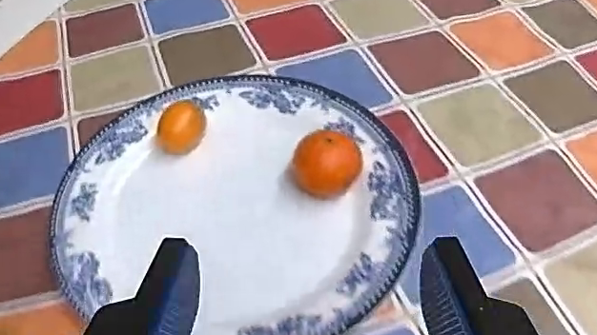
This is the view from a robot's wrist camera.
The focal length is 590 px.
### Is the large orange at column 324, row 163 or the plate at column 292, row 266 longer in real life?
The plate

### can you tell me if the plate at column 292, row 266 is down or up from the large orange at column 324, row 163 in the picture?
Down

